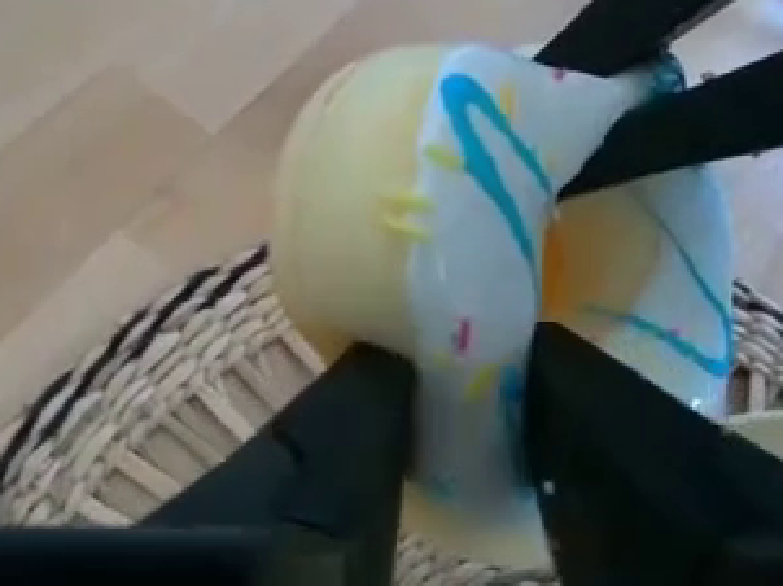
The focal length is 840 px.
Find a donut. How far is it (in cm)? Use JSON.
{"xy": [434, 255], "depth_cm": 9.1}
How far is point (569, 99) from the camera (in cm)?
11.0
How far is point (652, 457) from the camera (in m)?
0.07
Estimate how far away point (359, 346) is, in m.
0.10
